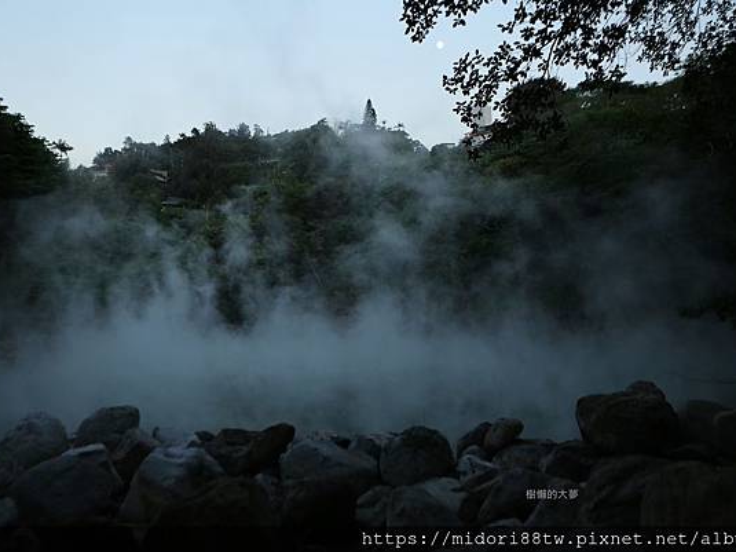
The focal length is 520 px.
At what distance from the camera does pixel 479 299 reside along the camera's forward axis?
36.1ft

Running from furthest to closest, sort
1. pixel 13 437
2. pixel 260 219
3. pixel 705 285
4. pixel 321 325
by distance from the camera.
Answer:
pixel 260 219 → pixel 321 325 → pixel 705 285 → pixel 13 437

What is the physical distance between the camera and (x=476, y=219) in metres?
12.1

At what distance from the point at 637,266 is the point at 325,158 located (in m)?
11.6

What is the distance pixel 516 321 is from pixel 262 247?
6944mm

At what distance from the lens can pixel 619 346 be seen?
933cm

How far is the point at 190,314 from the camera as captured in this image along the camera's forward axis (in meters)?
12.3

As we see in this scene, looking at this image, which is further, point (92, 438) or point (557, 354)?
point (557, 354)

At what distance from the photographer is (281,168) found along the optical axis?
1904 centimetres

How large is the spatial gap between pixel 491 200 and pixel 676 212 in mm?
4193

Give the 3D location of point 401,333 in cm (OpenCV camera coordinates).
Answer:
(70, 123, 1115)

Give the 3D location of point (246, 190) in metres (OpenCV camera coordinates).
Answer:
(-3.93, -2.77, 16.87)

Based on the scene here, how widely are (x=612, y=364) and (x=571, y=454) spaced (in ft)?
16.0

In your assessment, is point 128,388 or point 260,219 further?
point 260,219

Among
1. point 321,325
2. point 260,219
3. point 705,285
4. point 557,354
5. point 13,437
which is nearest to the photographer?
point 13,437

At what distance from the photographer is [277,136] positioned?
24048 millimetres

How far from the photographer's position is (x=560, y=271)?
9.97 meters

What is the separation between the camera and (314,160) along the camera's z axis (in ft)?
60.4

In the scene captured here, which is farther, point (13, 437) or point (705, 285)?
point (705, 285)

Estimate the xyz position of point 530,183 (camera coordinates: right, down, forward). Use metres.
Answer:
(3.44, -1.96, 11.20)

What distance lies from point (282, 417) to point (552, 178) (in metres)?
7.04

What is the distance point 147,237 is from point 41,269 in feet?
8.93

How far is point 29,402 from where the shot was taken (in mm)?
9348
